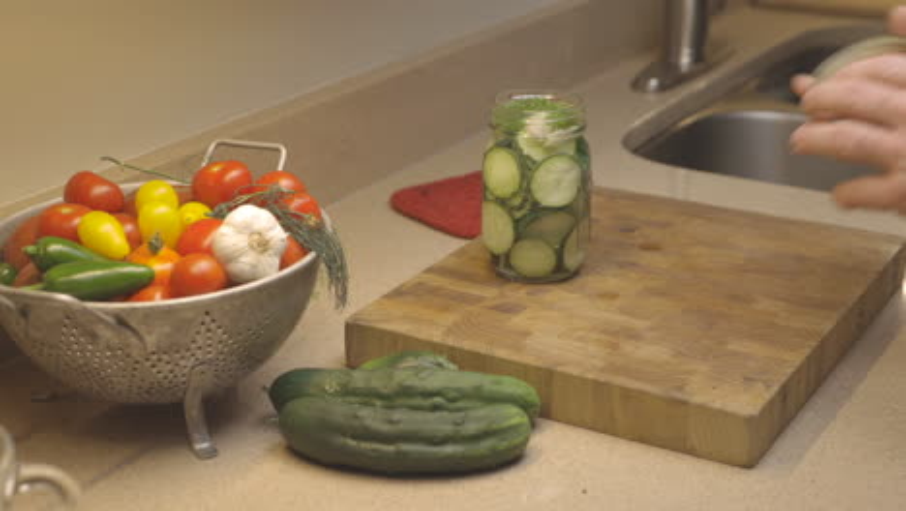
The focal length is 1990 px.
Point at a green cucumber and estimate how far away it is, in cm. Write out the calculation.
Pixel: (405, 388)
Endpoints: (271, 384), (537, 393)
Size in the image = √((537 − 271)² + (393 − 384)²) = 266 px
True size ≈ 20.2 cm
Depth = focal length × true size / size in the image = 1990 × 20.2 / 266 = 151.1 cm
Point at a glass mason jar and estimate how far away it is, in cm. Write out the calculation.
Pixel: (537, 186)
Endpoints: (535, 281), (539, 91)
Size in the image = √((539 − 535)² + (281 − 91)²) = 190 px
True size ≈ 16.3 cm
Depth = focal length × true size / size in the image = 1990 × 16.3 / 190 = 170.7 cm
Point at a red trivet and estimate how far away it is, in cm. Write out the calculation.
Pixel: (446, 204)
Endpoints: (392, 200), (481, 208)
Size in the image = √((481 − 392)² + (208 − 200)²) = 89 px
True size ≈ 9.1 cm
Depth = focal length × true size / size in the image = 1990 × 9.1 / 89 = 203.5 cm
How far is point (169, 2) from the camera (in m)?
1.827
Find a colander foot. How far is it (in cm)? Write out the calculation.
Pixel: (198, 417)
Endpoints: (192, 370), (202, 457)
Size in the image = √((202 − 192)² + (457 − 370)²) = 88 px
True size ≈ 6.8 cm
Depth = focal length × true size / size in the image = 1990 × 6.8 / 88 = 153.8 cm
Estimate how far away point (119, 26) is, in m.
1.773
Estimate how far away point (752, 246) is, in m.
1.824
